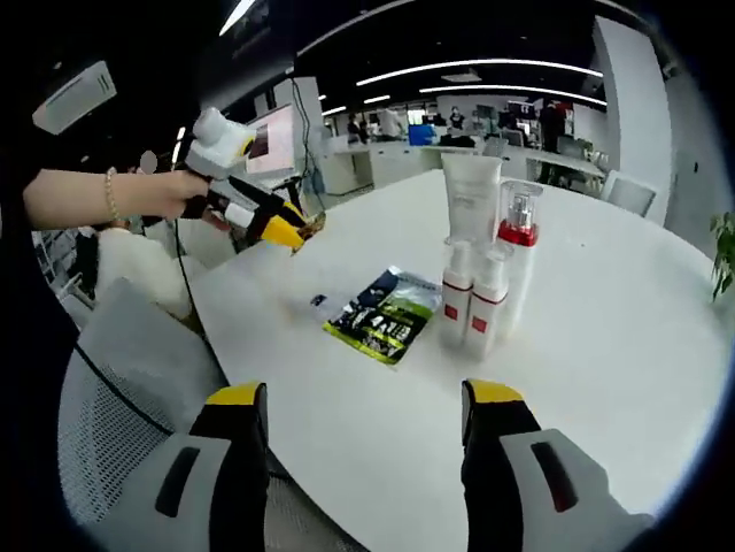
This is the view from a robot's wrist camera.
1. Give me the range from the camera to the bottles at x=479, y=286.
19 cm
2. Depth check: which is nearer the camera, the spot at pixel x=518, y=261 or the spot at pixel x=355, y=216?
the spot at pixel x=518, y=261
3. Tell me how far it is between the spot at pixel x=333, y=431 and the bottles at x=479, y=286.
18 cm
